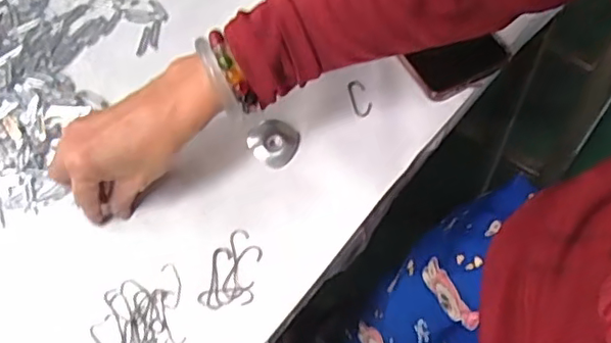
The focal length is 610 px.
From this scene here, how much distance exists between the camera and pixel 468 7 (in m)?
0.393

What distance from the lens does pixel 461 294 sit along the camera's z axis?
50.1 cm

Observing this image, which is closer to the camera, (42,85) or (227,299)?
(227,299)

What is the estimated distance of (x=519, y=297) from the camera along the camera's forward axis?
0.406 metres

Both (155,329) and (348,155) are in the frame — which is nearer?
(155,329)

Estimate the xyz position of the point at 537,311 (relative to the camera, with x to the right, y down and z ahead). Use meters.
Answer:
(0.145, 0.088, 0.383)

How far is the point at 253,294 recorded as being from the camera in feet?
1.441

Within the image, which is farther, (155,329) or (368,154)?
(368,154)

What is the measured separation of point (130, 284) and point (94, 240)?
0.160 feet

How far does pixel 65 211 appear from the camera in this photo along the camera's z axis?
1.572ft

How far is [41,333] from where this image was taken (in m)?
0.439

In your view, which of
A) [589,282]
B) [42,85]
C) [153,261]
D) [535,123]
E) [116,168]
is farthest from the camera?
[535,123]

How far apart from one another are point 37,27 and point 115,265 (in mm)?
254

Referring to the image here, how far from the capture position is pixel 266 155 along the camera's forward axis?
48.8 cm

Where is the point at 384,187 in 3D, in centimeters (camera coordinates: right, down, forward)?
(6.0, 1.2, 46.5)

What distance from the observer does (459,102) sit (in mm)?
499

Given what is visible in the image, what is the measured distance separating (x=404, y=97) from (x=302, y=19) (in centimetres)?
14.1

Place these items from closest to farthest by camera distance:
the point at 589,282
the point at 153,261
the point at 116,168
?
the point at 589,282
the point at 116,168
the point at 153,261

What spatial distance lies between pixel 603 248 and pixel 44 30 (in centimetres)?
49.4

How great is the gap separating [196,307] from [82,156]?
132 millimetres

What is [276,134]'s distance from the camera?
486mm

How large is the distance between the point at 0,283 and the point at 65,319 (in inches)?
2.62

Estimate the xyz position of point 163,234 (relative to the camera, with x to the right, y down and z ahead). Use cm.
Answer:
(-10.8, 4.8, 46.6)
